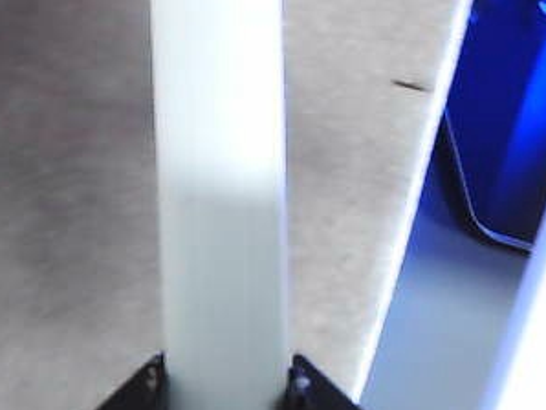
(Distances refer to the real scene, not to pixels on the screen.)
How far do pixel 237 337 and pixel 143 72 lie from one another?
130mm

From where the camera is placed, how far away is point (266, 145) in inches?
4.48

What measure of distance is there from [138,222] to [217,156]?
0.13m

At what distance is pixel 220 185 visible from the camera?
113 millimetres

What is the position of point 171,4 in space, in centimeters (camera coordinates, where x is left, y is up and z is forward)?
(1.4, 2.7, 11.2)

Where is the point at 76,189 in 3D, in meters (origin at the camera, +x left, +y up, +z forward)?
(0.057, 0.005, 0.237)

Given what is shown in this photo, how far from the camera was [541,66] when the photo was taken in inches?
37.06

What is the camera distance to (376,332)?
23.4 cm

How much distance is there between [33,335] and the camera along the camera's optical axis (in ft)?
0.81

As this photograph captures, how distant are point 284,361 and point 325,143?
11.6 cm

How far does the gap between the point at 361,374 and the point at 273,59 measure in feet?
0.47

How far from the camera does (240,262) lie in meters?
0.11

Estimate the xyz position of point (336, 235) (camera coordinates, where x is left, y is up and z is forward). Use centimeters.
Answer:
(-1.7, -0.8, 23.0)

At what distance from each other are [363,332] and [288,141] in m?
0.06

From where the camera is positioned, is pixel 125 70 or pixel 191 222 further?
pixel 125 70

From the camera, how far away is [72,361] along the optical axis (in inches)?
9.68

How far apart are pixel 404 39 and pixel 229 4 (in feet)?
0.39

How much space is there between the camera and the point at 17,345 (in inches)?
9.73

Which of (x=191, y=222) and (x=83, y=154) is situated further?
(x=83, y=154)

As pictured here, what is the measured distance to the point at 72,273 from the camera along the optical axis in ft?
0.79
